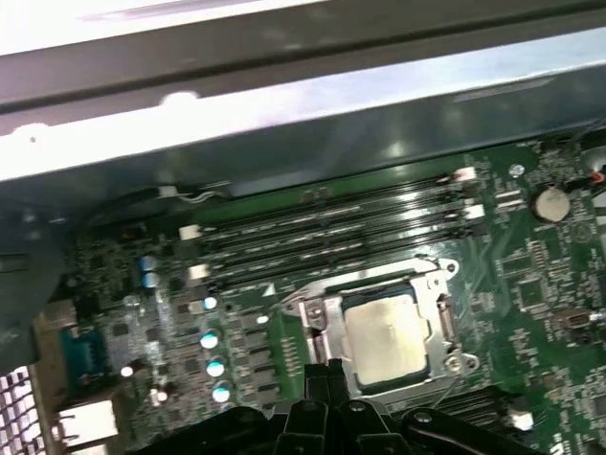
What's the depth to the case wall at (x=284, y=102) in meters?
0.062

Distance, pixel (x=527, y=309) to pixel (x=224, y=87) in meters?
0.225

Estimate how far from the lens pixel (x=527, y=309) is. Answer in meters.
0.219

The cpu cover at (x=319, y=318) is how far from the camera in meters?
0.205

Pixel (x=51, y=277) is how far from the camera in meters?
0.150

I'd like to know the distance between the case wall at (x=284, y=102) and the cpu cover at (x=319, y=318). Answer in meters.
0.160

